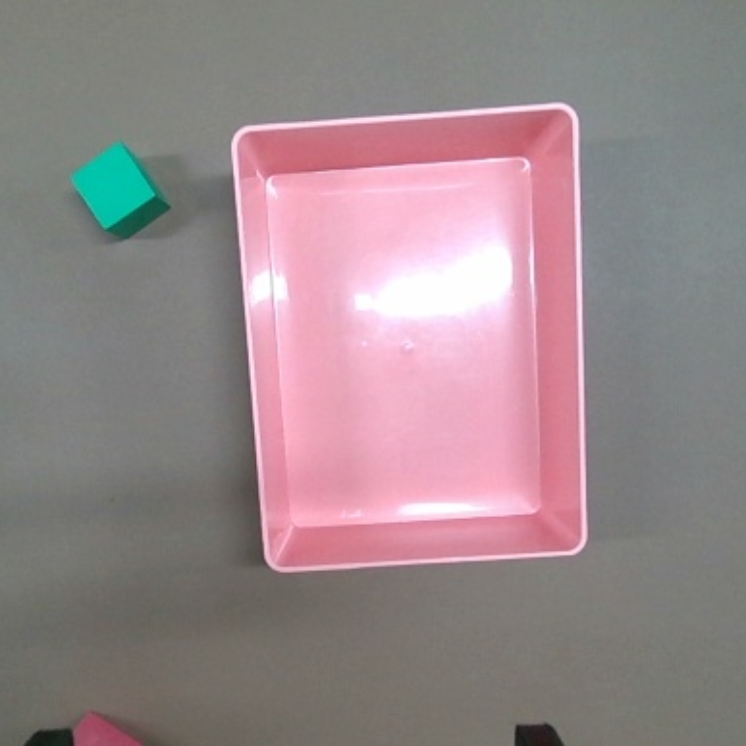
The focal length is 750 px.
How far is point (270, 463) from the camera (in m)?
0.593
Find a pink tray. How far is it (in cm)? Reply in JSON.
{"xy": [559, 346], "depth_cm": 57.3}
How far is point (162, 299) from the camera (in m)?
0.624
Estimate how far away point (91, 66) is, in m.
0.596
